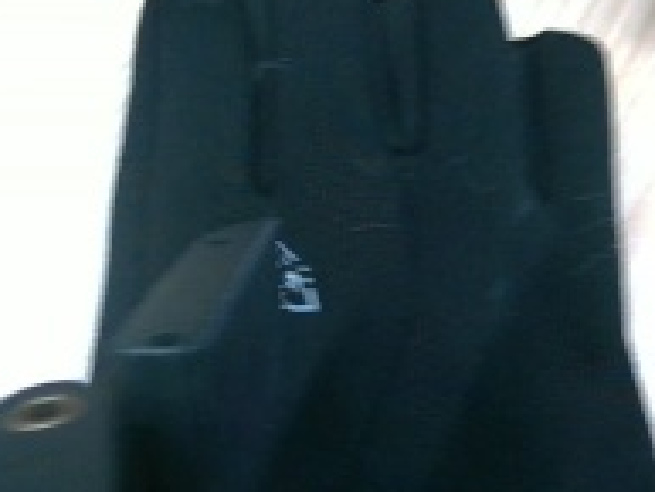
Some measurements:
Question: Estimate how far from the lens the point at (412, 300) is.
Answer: 0.158 m

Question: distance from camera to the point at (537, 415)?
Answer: 0.141 m

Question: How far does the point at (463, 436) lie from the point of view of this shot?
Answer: 0.139 m

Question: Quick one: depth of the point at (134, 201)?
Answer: 0.169 m

